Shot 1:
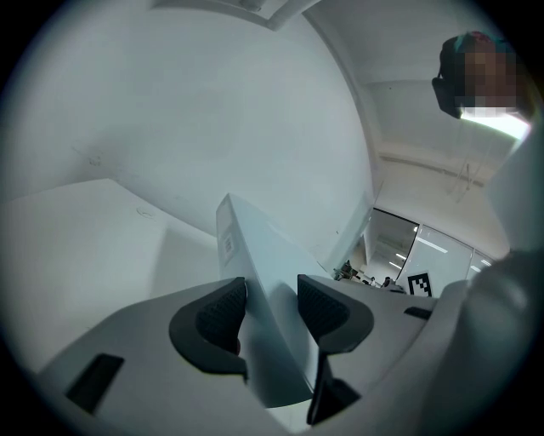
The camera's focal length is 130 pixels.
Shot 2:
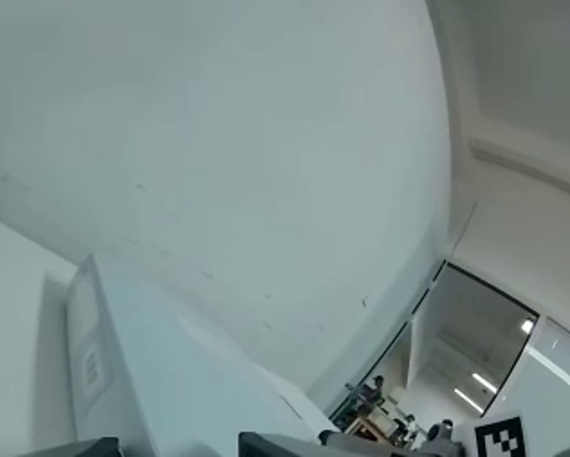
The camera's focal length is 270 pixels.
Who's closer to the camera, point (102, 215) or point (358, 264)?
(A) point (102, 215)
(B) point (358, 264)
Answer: A
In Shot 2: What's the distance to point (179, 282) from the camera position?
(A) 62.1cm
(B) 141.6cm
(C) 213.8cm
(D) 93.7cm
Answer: A
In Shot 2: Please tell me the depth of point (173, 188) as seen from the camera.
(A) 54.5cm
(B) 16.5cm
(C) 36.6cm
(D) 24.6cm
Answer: A
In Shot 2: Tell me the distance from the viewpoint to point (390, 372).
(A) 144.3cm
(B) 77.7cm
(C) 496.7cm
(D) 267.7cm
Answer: C
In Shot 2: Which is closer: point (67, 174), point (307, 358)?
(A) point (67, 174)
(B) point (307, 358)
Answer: A
